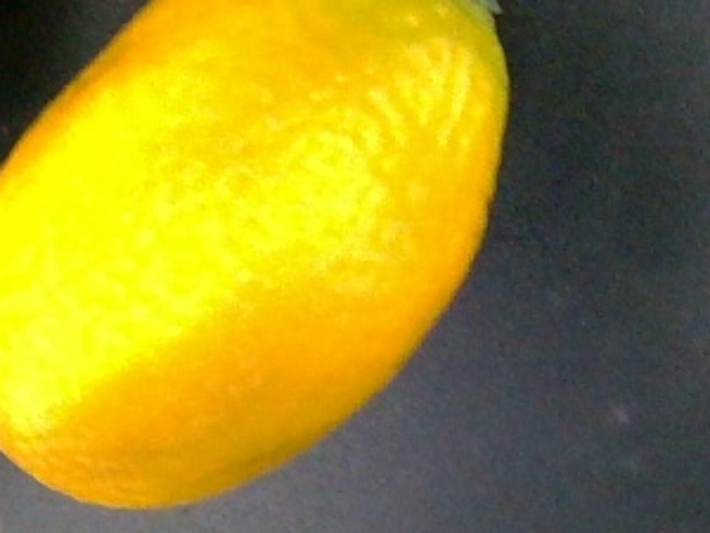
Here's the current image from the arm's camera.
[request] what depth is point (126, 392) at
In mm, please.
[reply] 96
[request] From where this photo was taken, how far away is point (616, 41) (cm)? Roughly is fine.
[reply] 13
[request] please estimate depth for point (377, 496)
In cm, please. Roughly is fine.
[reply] 16
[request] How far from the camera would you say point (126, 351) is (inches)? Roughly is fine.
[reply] 4
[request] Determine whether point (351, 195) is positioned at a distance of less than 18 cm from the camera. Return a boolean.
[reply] true
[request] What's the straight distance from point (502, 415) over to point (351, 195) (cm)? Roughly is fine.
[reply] 7
